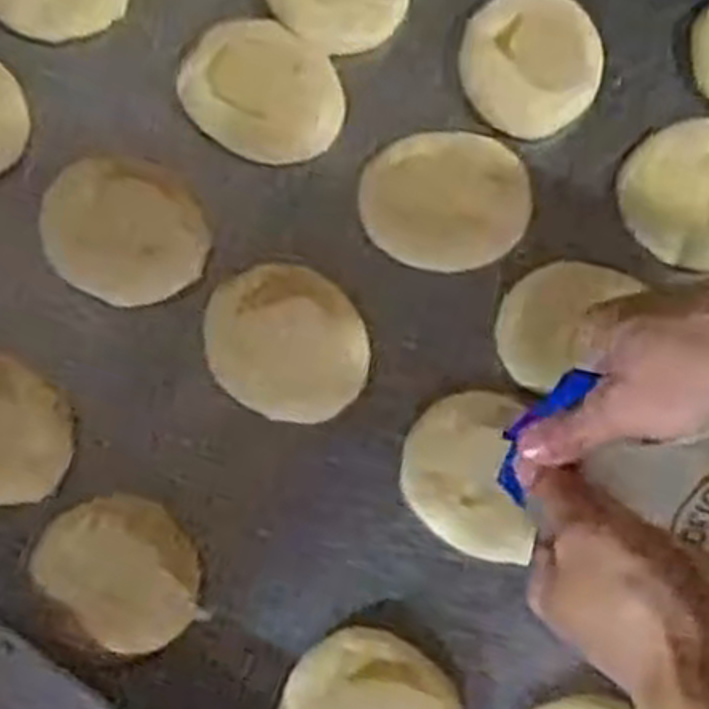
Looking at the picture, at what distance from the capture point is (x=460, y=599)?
1.736 ft

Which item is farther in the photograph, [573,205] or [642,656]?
[573,205]

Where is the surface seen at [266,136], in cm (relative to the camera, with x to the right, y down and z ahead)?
(-4.2, -10.4, 58.1)

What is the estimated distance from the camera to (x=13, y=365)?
546 mm

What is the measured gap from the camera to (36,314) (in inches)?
21.79

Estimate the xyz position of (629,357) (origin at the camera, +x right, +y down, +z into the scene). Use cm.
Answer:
(10.3, 0.1, 45.1)

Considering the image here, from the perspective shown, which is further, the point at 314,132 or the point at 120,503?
the point at 314,132

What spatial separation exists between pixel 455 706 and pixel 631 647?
0.11 metres

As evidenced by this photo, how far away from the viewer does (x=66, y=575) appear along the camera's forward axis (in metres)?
0.51

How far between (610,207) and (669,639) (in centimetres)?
23.9

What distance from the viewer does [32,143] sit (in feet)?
1.91

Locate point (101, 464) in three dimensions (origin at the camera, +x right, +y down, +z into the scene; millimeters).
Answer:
(-114, 50, 544)

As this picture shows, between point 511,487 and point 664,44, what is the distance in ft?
0.80

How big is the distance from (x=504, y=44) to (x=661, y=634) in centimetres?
30.5

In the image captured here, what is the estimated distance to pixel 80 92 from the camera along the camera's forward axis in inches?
23.20

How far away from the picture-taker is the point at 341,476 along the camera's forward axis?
0.55 m

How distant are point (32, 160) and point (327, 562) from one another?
9.28 inches

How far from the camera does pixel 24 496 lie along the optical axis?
0.53m

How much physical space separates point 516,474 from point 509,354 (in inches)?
2.77

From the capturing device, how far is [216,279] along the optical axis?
568mm

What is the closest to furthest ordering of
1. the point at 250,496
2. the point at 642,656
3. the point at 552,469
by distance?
the point at 642,656, the point at 552,469, the point at 250,496

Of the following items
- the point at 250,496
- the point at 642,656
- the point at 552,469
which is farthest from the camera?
the point at 250,496

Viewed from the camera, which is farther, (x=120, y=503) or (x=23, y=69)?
(x=23, y=69)
